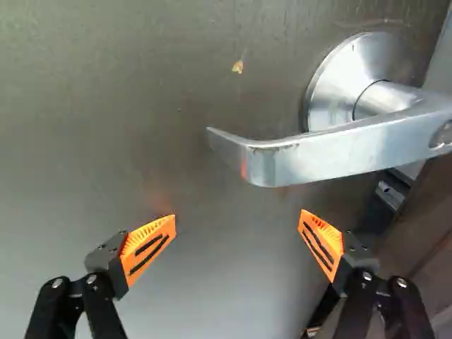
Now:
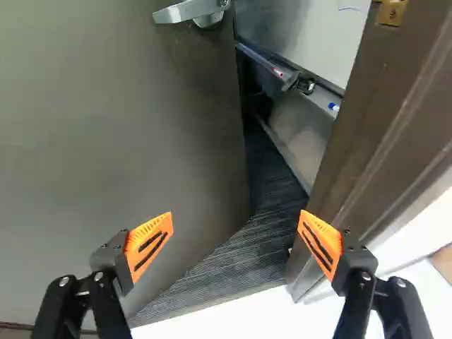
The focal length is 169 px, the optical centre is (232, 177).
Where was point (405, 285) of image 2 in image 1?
on the gripper
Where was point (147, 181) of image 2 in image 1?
hidden
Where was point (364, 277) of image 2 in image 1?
on the gripper
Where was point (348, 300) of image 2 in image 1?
on the gripper
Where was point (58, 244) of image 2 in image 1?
hidden
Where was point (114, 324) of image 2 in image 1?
on the gripper
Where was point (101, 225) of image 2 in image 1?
hidden
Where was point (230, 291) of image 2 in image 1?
out of view
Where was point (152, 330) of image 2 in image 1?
out of view
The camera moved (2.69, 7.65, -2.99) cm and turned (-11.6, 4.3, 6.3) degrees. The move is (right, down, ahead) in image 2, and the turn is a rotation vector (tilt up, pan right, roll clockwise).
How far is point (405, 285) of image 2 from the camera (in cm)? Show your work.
Same point in image 1: it moves with the camera, so can't triangulate
Depth by eye: about 9.5 cm
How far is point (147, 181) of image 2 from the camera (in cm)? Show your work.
Same point in image 1: hidden, so can't triangulate
Depth by eye: about 50.2 cm
